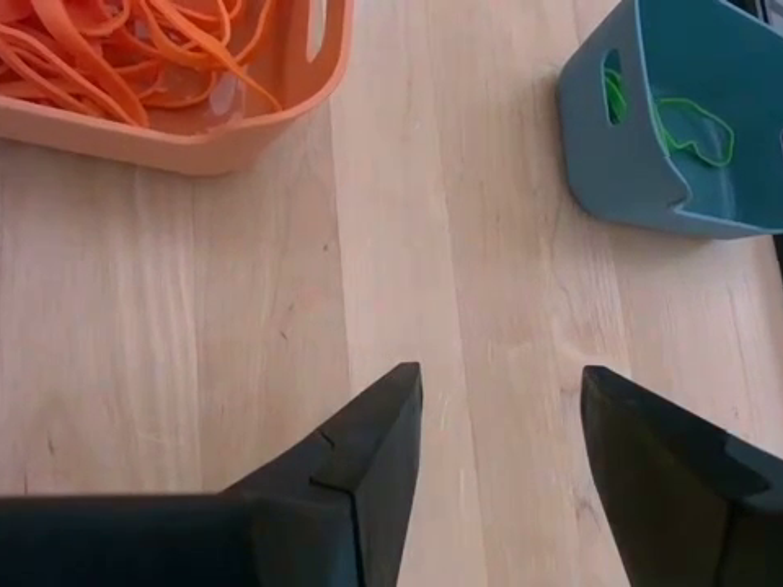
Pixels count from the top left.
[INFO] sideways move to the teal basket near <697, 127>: right by 5.3 inches
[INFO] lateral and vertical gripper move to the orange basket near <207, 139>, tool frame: left by 2.8 inches, then up by 1.8 inches
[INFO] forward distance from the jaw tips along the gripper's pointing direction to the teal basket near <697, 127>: 9.3 inches
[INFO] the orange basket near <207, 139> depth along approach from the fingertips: 1.5 inches
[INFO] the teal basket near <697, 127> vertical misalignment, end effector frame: up by 1.5 inches
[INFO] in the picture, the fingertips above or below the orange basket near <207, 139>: below
